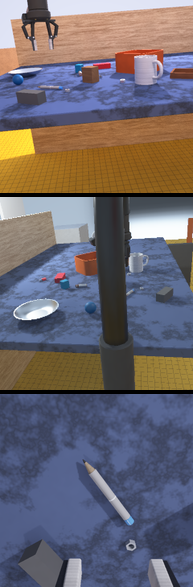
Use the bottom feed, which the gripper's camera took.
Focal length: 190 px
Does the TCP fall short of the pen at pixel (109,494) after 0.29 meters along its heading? no
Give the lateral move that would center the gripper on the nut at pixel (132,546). 0.035 meters to the right, more or less.
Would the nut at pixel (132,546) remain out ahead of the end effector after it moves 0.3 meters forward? no
